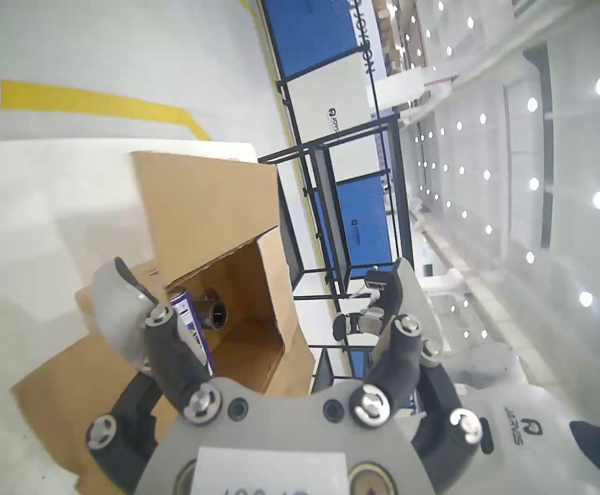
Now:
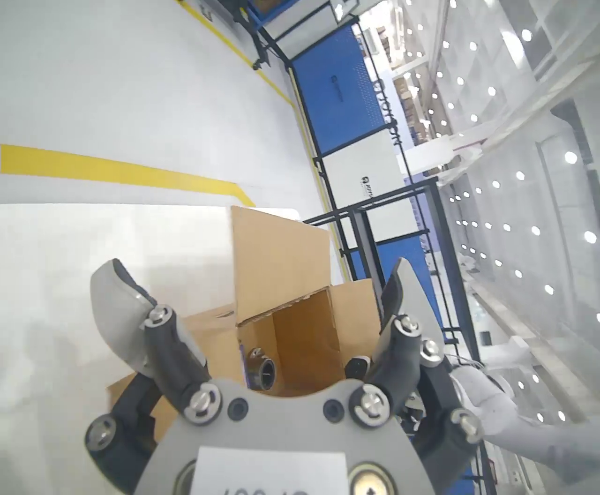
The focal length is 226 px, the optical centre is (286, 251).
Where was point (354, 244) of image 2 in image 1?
[314, 184]
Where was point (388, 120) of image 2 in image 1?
[361, 42]
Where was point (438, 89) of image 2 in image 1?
[418, 12]
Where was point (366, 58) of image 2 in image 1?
out of view
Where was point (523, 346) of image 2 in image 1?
[459, 277]
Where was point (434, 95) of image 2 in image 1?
[412, 19]
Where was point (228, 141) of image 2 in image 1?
[172, 55]
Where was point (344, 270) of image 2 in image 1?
[307, 210]
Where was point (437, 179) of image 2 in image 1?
[398, 116]
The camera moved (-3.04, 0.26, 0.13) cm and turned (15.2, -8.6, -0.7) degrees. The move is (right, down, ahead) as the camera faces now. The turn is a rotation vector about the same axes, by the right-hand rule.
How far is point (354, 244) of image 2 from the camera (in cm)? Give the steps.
Match in image 1: (314, 184)
Lens distortion: small
Corrected for the turn = (314, 184) rotated by (-15.2, 8.6, 0.7) degrees = (348, 245)
Disparity in x = 348 − 354 = -6 px, too small to triangulate
Estimated depth ≈ 302.2 cm
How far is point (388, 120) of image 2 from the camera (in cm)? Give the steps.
Match in image 1: (361, 42)
Lens distortion: too large to triangulate
Estimated depth ≈ 271.8 cm
